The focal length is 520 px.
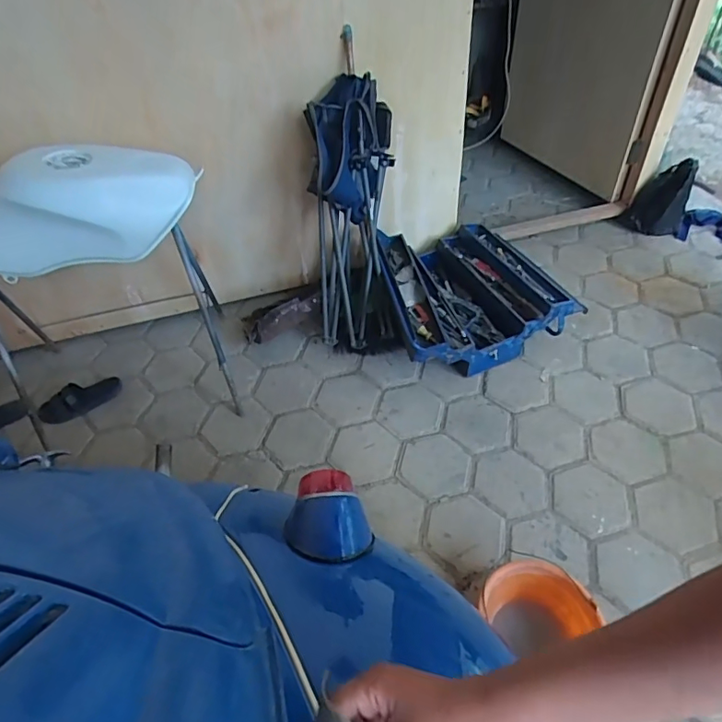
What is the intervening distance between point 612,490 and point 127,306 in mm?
1677

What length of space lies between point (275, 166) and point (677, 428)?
4.678 feet

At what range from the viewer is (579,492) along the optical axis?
4.481 ft

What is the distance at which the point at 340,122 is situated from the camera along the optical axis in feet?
4.732

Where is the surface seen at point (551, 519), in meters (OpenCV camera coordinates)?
(0.482, 0.402, 1.311)

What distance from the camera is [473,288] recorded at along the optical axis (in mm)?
1793

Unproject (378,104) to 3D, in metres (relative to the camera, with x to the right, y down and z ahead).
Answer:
(0.052, -0.739, 1.491)

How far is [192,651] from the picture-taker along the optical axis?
374 millimetres

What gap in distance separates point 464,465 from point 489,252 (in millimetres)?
793

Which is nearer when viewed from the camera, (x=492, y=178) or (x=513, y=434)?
(x=513, y=434)

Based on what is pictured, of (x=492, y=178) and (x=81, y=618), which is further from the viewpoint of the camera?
(x=492, y=178)

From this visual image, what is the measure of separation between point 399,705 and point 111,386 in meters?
1.558

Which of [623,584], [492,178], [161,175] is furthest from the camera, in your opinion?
[492,178]

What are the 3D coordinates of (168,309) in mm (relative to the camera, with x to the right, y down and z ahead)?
(-709, -189, 1911)

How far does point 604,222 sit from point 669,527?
1.318 meters

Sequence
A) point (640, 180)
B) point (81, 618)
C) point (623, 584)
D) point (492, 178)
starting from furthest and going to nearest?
point (492, 178) → point (640, 180) → point (623, 584) → point (81, 618)

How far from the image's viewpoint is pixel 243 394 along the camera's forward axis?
1.610 meters

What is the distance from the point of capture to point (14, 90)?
145.2 cm

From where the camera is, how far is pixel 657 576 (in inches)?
47.21

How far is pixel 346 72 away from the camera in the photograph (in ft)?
5.002

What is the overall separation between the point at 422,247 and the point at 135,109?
102.9 centimetres

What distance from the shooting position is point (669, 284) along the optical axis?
73.26 inches
